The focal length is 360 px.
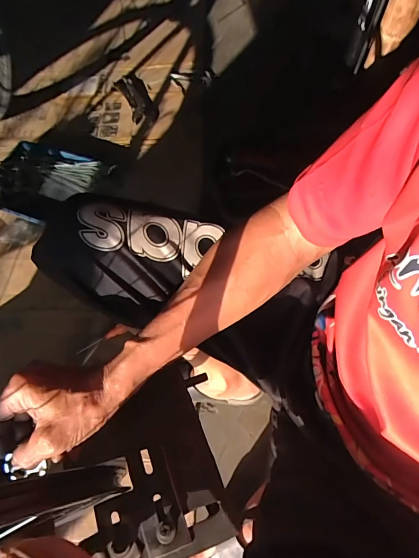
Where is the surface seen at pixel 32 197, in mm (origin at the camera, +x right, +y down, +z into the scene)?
(-484, -221, 959)

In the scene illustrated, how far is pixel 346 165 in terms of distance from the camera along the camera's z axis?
290 mm

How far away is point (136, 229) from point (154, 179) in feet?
2.544

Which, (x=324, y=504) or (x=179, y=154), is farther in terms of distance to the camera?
(x=179, y=154)

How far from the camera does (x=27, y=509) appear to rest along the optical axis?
171 mm

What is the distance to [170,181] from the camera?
114.1cm

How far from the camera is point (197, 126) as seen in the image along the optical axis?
116.5 cm

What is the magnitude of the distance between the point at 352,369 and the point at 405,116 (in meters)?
0.227

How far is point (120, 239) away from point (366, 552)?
0.370m

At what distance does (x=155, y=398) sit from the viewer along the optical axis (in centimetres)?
36.5

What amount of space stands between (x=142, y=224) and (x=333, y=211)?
0.613 feet

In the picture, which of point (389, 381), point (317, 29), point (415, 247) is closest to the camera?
point (415, 247)

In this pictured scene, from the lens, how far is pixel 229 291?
1.130ft

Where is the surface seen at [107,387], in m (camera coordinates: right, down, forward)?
(-0.092, 0.097, 0.310)

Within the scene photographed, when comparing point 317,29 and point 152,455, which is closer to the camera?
point 152,455

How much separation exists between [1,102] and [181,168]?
0.528 m

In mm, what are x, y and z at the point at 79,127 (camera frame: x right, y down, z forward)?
(-411, -472, 1125)

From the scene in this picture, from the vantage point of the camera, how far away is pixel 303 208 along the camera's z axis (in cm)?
32.9

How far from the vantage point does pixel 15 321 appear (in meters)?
0.797

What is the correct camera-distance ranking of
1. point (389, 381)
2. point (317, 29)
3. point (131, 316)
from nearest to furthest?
point (389, 381)
point (131, 316)
point (317, 29)

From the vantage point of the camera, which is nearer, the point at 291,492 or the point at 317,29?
the point at 291,492

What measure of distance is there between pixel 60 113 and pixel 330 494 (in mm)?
1250

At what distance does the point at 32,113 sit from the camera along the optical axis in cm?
115.5
